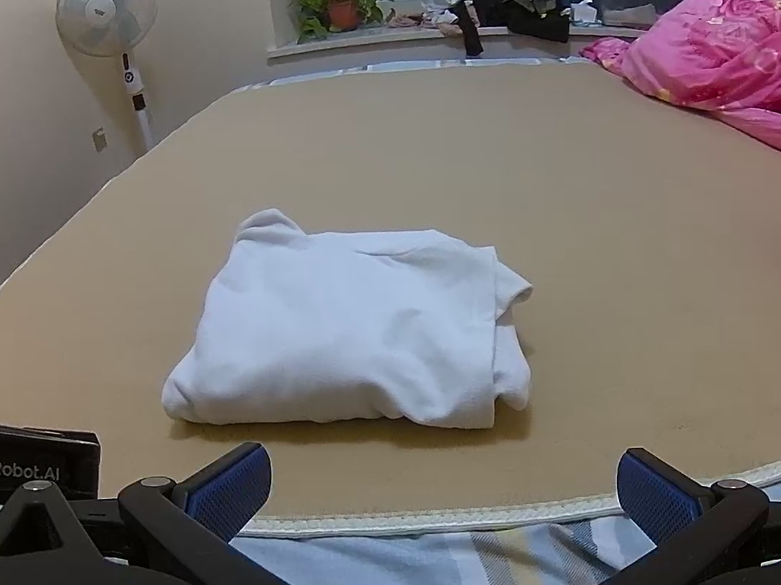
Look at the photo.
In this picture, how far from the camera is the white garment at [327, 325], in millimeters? ~458 millimeters.
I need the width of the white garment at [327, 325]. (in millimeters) ~286 millimeters.
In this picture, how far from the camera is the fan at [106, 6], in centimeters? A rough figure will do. ~163 centimeters.
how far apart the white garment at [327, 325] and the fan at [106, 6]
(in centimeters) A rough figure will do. ~212 centimeters.
